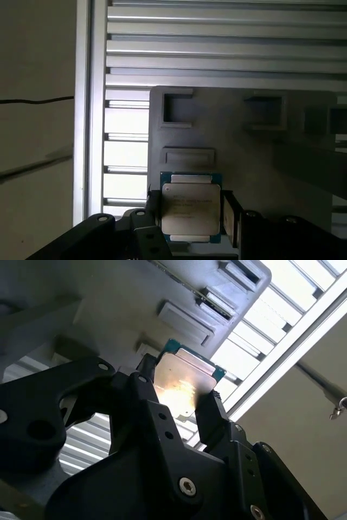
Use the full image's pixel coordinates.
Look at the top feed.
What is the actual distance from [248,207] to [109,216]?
19.3cm

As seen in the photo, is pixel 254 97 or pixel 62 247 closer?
pixel 62 247

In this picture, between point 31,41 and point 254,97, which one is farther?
point 31,41

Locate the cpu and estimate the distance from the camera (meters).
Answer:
(190,210), 0.153 meters

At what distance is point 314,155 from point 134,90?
19.4 centimetres

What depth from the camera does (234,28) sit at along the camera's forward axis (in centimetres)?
25.0

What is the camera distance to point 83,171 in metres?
0.258

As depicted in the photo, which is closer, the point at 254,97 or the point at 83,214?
the point at 254,97

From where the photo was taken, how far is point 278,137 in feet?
0.813

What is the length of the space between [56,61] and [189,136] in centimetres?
108.6

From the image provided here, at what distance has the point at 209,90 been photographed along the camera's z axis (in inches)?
9.76

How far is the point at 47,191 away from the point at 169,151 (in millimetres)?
1112

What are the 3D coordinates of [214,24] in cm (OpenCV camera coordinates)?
(4.8, -12.8, 25.1)

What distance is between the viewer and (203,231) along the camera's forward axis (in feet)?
0.500

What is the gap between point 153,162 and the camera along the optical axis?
0.819 ft

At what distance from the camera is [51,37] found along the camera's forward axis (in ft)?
3.494

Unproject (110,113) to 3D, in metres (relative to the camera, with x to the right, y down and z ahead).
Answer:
(-0.076, -0.023, 0.256)

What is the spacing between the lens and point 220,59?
0.252 meters
